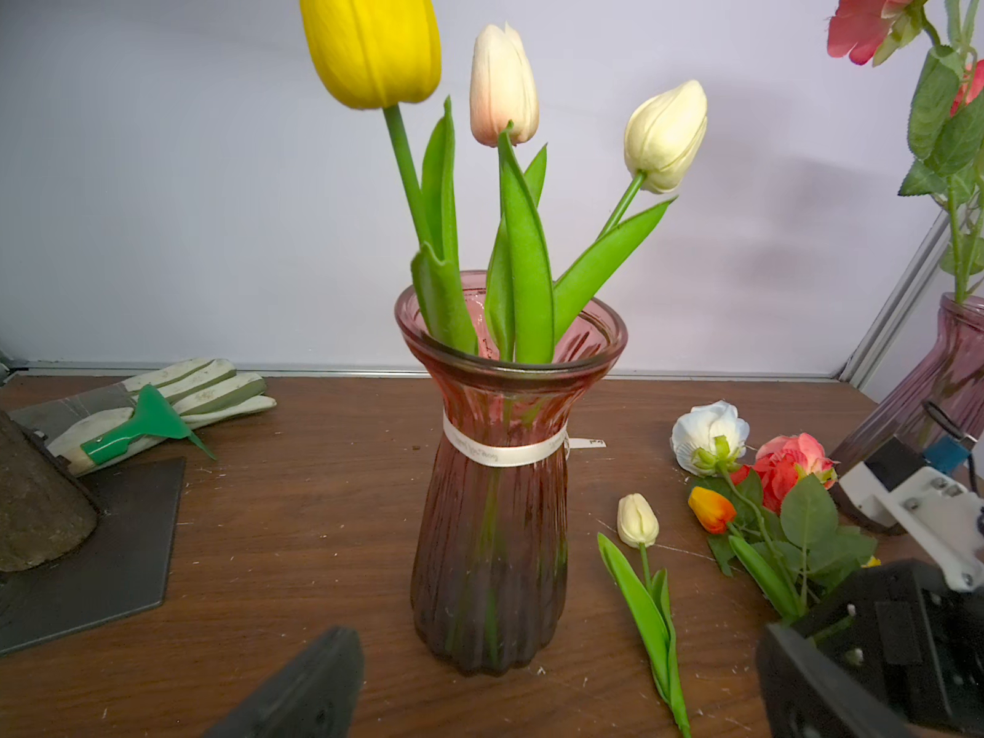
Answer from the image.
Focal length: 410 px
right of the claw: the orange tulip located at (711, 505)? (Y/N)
Y.
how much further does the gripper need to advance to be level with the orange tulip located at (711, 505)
24.1 centimeters.
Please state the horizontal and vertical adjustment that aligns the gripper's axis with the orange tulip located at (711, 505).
Right: 14.7 centimeters, then down: 17.1 centimeters.
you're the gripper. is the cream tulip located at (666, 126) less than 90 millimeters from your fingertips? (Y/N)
N.
